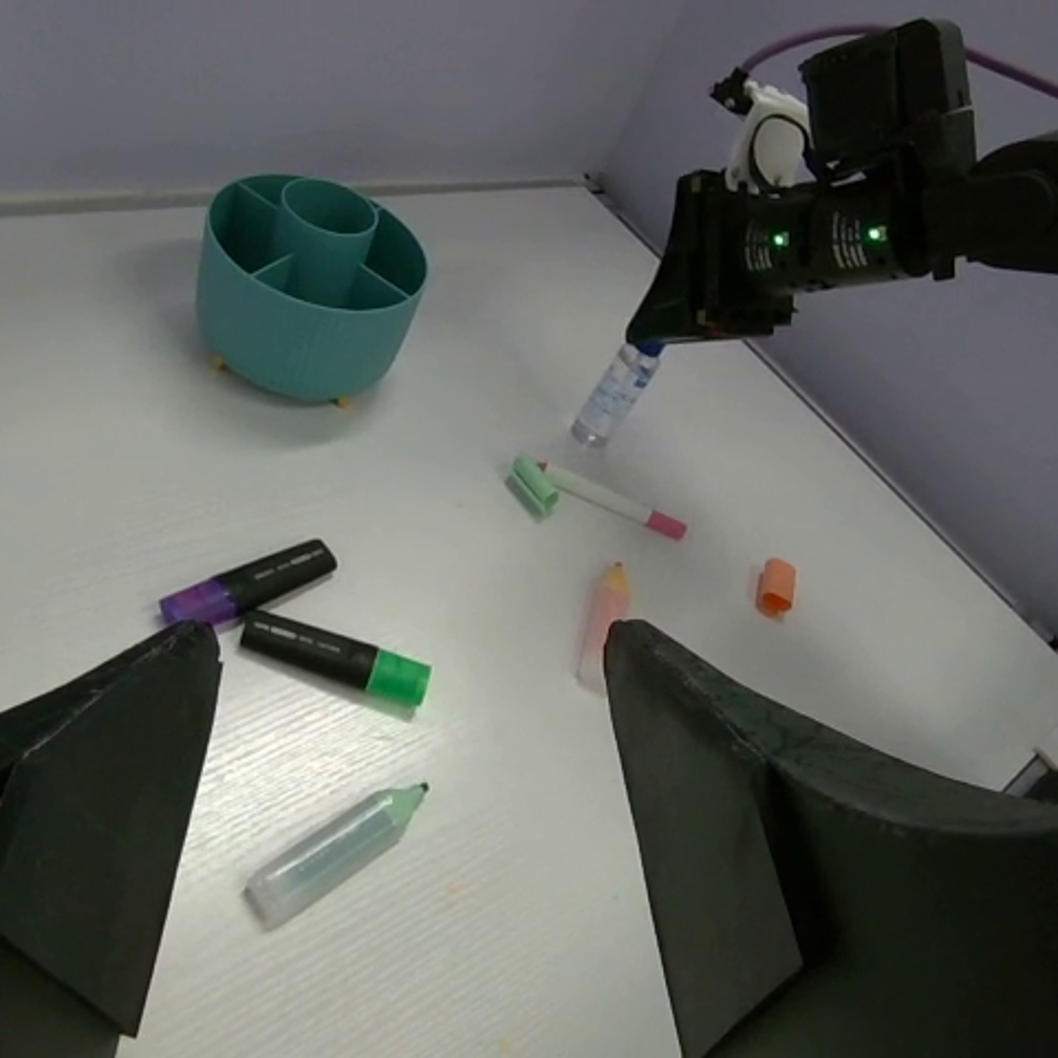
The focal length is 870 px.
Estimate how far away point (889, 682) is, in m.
0.621
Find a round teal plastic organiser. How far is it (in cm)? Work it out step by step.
Location: (311, 276)
Opposite edges: (203, 253), (408, 322)
Size in pixels = √((408 - 203)² + (322 - 253)²) = 216 px
True size ≈ 13.3 cm
Distance from the camera = focal length · true size / size in pixels = 870 · 13.3 / 216 = 53.6 cm
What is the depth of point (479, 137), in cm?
87.8
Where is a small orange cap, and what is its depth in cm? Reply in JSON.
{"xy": [776, 578], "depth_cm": 63.0}
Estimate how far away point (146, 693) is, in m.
0.115
